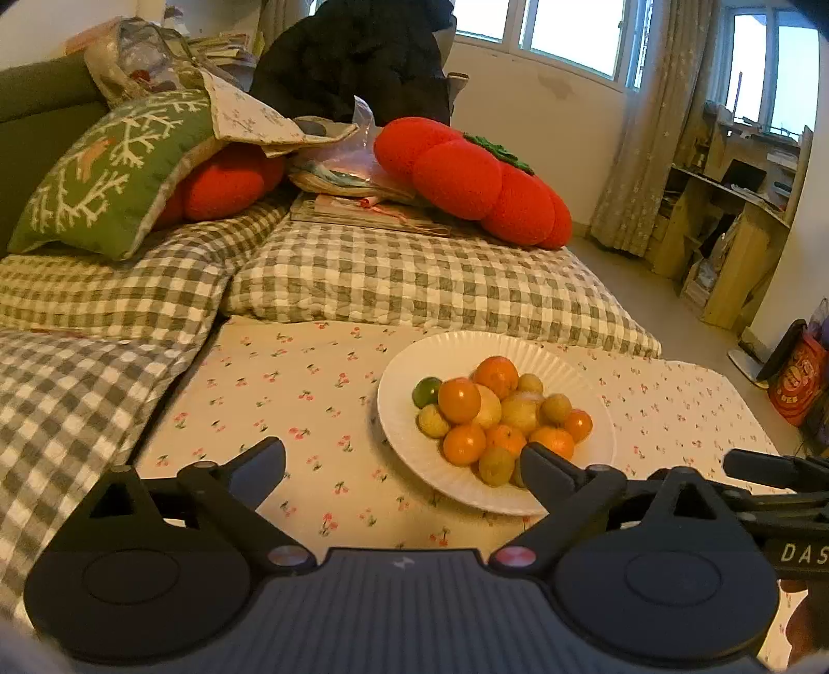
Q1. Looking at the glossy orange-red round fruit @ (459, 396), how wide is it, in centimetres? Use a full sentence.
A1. A grasp on the glossy orange-red round fruit @ (459, 396) requires a jaw opening of about 3.2 centimetres.

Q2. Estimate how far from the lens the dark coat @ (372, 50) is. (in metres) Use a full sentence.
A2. The range from the camera to the dark coat @ (372, 50) is 0.915 metres.

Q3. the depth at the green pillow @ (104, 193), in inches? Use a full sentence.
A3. The camera sees the green pillow @ (104, 193) at a depth of 13.0 inches.

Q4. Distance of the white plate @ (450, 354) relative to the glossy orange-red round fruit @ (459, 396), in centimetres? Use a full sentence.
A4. The glossy orange-red round fruit @ (459, 396) and the white plate @ (450, 354) are 9.8 centimetres apart.

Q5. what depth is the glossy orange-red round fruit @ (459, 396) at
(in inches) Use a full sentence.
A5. The glossy orange-red round fruit @ (459, 396) sits 11.2 inches from the camera.

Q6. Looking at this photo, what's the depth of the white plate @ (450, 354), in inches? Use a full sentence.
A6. The distance between the lens and the white plate @ (450, 354) is 14.8 inches.

